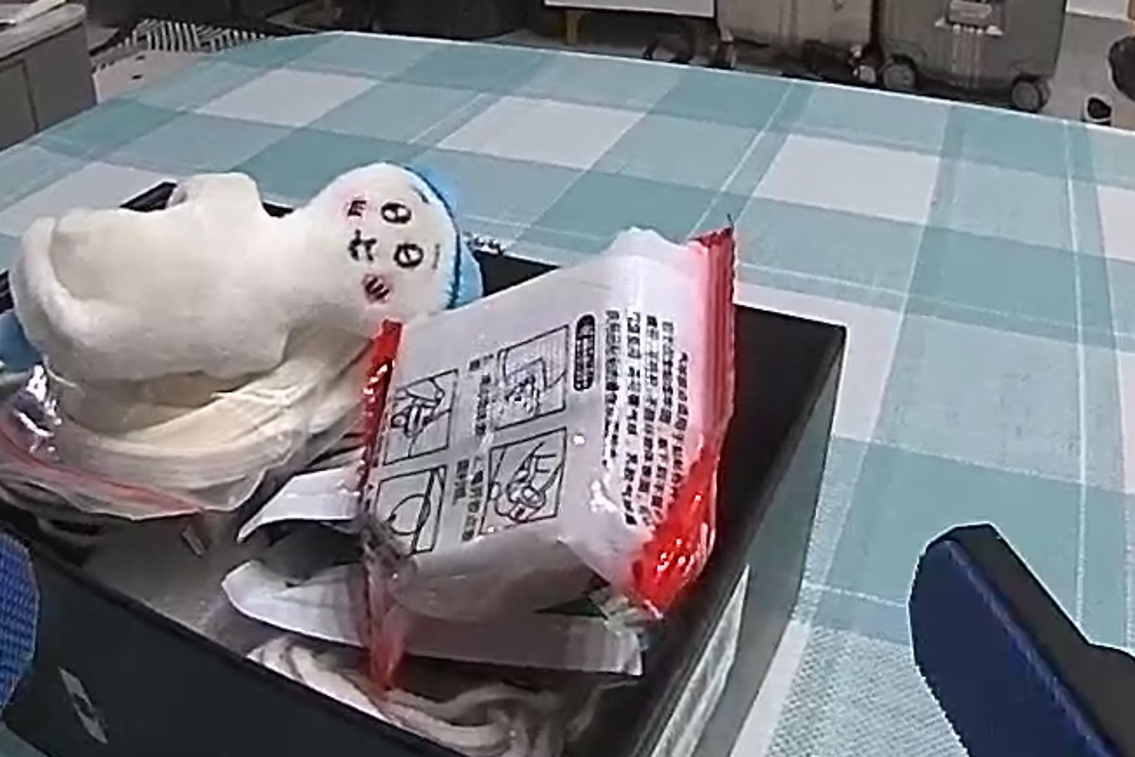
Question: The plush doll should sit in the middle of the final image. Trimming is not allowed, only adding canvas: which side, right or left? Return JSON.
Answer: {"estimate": "left"}

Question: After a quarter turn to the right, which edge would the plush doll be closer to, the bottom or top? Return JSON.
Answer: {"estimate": "top"}

